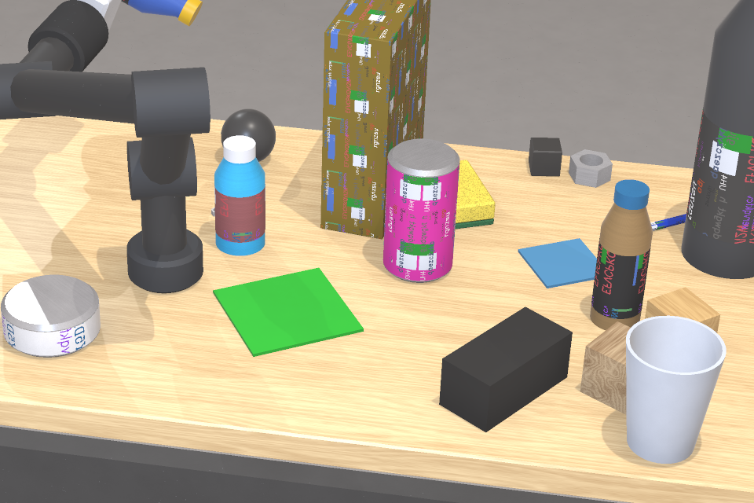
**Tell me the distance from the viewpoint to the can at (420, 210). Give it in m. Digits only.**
1.58

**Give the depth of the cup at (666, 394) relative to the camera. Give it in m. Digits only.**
1.37

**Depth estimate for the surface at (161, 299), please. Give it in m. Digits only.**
1.59

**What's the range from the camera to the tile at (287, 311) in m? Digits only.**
1.57

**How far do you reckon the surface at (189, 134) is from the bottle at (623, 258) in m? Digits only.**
0.39

